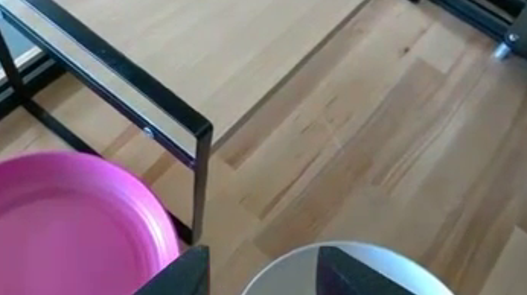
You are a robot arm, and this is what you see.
fingers to the magenta plate at <25, 263> how far
Answer in inches. A rough figure will do. Answer: About 12 in from the magenta plate at <25, 263>.
